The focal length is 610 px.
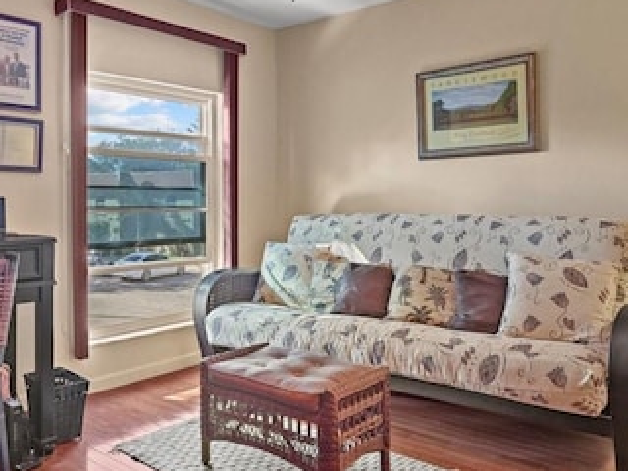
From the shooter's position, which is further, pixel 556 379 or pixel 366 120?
pixel 366 120

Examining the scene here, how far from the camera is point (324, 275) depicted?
365 centimetres

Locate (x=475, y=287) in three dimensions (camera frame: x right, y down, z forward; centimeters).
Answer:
(75, 24, 312)

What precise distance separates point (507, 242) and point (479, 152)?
665 millimetres

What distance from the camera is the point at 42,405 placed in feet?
8.39

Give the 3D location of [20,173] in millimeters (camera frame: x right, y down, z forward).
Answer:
(-1517, -318, 2975)

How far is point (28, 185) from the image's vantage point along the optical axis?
3016 mm

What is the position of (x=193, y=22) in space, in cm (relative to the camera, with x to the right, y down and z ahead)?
(-81, -142, 395)

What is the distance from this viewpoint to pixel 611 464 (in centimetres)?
280

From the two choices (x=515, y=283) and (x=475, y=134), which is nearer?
(x=515, y=283)

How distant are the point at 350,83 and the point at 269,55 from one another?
2.43 feet

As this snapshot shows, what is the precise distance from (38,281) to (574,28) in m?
3.07

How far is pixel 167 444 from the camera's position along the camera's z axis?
2.71 meters

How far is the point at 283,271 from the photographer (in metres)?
3.67

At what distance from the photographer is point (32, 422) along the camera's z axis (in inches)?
100

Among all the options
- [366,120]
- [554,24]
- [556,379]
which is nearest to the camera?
[556,379]

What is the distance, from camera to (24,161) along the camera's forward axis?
2973 millimetres

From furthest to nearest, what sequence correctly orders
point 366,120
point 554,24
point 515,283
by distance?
point 366,120 > point 554,24 > point 515,283

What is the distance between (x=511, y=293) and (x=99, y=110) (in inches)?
94.6

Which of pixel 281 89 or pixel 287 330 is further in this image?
pixel 281 89

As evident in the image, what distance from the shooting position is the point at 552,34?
3.59 m

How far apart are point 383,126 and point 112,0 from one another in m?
1.92

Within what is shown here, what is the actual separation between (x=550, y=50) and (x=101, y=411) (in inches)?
123
